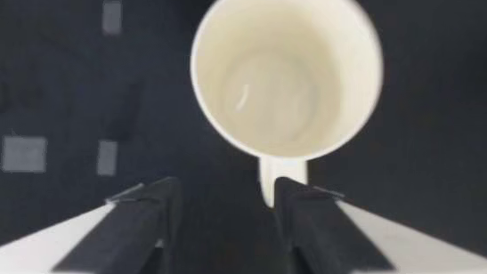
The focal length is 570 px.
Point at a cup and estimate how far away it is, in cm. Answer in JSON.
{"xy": [287, 68], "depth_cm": 32.5}
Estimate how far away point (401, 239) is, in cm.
8.0
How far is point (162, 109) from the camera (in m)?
0.324
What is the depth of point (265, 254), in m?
0.325
